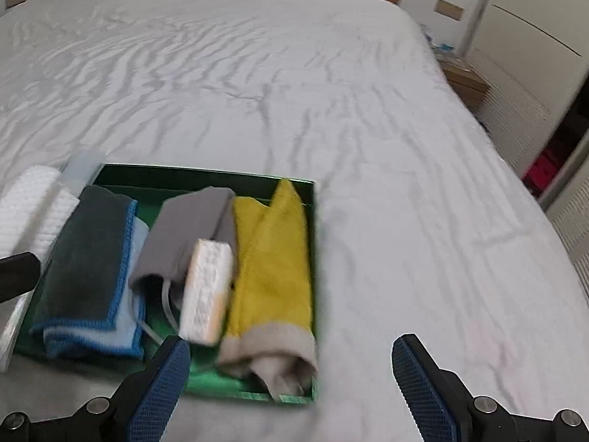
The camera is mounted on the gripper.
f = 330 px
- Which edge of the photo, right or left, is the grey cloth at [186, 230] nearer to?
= left
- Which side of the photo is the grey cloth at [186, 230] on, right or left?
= left
